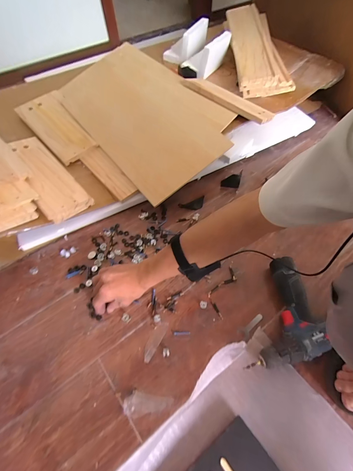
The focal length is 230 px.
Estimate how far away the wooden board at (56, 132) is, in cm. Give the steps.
Opposite edges: (33, 99), (79, 159)
Actual size ≈ 23.5 cm
Apparent size = √((79 - 33)² + (159 - 99)²) = 76 px
Depth = focal length × actual size / apparent size = 230 × 23.5 / 76 = 71.1 cm
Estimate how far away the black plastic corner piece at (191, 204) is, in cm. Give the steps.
Opposite edges: (178, 206), (204, 197)
Actual size ≈ 7.9 cm
Apparent size = √((204 - 178)² + (206 - 197)²) = 28 px
Depth = focal length × actual size / apparent size = 230 × 7.9 / 28 = 64.9 cm
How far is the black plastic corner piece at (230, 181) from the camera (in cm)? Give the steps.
Opposite edges: (220, 181), (240, 181)
Actual size ≈ 5.9 cm
Apparent size = 240 - 220 = 20 px
Depth = focal length × actual size / apparent size = 230 × 5.9 / 20 = 67.8 cm
